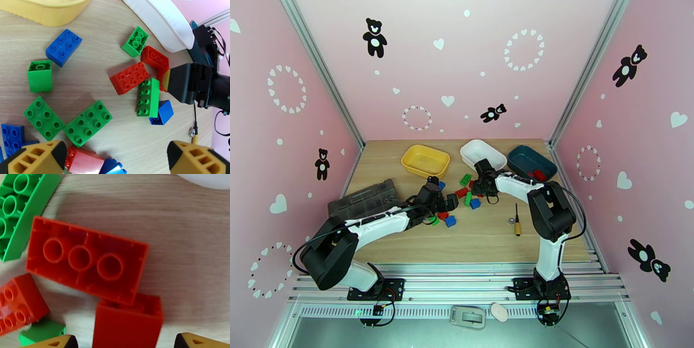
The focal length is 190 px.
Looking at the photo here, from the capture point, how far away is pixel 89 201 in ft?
0.36

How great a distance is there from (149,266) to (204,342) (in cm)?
5.5

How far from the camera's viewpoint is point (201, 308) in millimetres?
105

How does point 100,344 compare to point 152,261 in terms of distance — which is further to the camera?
point 152,261

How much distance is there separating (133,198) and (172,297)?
64 mm

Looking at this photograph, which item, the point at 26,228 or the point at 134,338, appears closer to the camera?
the point at 134,338

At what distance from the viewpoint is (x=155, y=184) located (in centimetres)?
10.0

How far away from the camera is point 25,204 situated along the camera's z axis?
0.10m

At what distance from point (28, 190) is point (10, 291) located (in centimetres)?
6.7

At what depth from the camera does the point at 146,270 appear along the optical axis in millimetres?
108

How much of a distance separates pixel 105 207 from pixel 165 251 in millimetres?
44

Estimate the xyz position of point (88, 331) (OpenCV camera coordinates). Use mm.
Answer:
(-18, 49, 121)

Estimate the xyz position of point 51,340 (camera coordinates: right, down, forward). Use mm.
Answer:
(-32, 40, 82)

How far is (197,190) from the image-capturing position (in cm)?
9.6

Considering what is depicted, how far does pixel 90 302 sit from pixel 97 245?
43 millimetres

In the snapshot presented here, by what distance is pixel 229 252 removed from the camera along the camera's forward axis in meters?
0.10

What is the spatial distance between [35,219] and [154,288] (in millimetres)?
79

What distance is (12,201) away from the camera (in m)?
0.10

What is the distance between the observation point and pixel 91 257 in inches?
3.52

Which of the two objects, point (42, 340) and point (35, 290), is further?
point (35, 290)

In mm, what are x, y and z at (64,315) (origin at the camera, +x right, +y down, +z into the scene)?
(-35, 38, 122)
